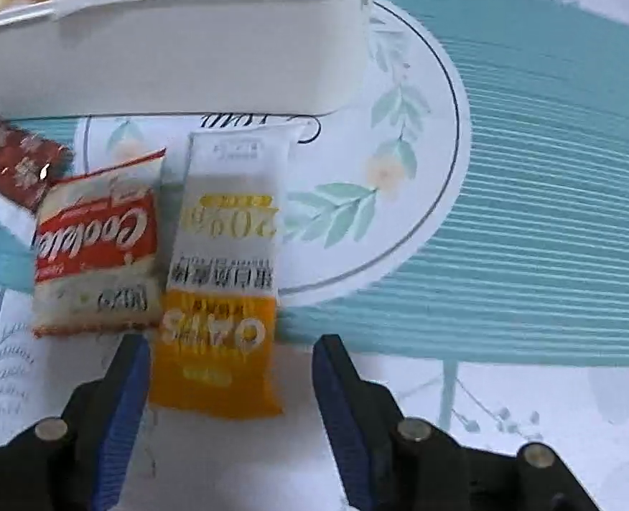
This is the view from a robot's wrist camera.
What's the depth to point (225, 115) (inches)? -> 8.0 inches from the camera.
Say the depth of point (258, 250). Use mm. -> Roughly 160 millimeters.
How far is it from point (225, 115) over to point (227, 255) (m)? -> 0.082 meters
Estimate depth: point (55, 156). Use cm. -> Roughly 18.1 centimeters.
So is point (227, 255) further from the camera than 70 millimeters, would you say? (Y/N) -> Y
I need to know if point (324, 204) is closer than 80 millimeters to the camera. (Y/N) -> N
